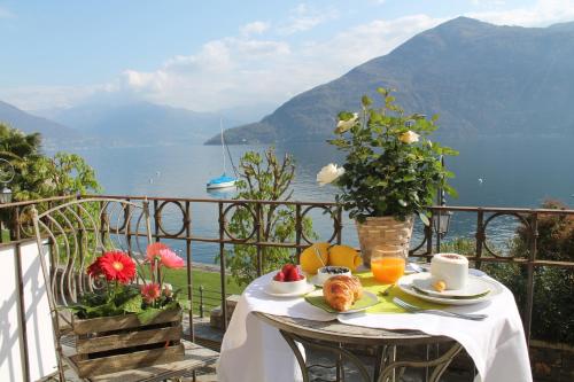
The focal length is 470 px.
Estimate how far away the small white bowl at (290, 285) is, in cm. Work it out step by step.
Opposite edges: (268, 287), (307, 285)
Physical span ~ 13.9 cm
Apparent span = sqrt((307 - 268)**2 + (287 - 285)**2) = 39 px
Distance = focal length * physical span / apparent span = 470 * 13.9 / 39 = 167.5 cm
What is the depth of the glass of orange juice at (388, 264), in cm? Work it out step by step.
Opposite edges: (387, 245), (387, 284)
Physical span ~ 14.9 cm
Apparent span = 284 - 245 = 39 px
Distance = focal length * physical span / apparent span = 470 * 14.9 / 39 = 179.6 cm
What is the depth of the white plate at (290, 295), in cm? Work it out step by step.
Opposite edges: (267, 294), (315, 288)
Physical span ~ 17.2 cm
Apparent span = sqrt((315 - 267)**2 + (294 - 288)**2) = 48 px
Distance = focal length * physical span / apparent span = 470 * 17.2 / 48 = 168.4 cm
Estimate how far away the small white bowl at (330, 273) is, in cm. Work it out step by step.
Opposite edges: (315, 284), (351, 270)
Physical span ~ 14.6 cm
Apparent span = sqrt((351 - 315)**2 + (284 - 270)**2) = 39 px
Distance = focal length * physical span / apparent span = 470 * 14.6 / 39 = 175.9 cm
